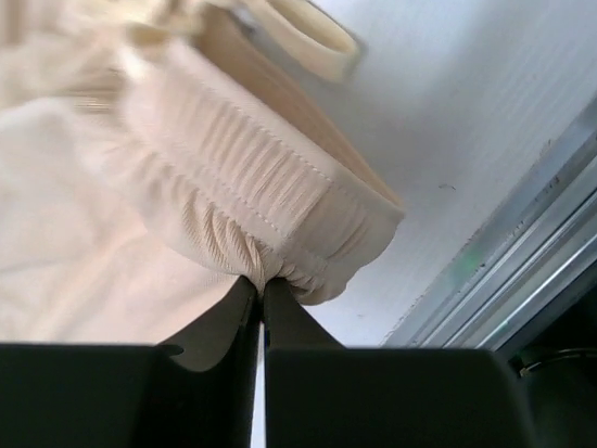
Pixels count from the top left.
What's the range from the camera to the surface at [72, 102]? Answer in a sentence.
From the lens, the surface at [72, 102] is about 0.185 m away.
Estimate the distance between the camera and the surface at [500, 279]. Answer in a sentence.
The range from the camera to the surface at [500, 279] is 0.219 m.
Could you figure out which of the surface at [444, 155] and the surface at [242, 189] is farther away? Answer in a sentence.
Given the surface at [444, 155] and the surface at [242, 189], the farther one from the lens is the surface at [444, 155].
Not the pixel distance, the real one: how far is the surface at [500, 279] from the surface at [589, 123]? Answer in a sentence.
distance from the surface at [500, 279] to the surface at [589, 123] is roughly 0.085 m
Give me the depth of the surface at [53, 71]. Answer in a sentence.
Seen from the camera, the surface at [53, 71] lies at a depth of 0.181 m.
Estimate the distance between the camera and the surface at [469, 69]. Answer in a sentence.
As far as I can tell, the surface at [469, 69] is 0.163 m from the camera.
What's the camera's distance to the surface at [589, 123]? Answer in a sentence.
The picture puts the surface at [589, 123] at a depth of 0.169 m.
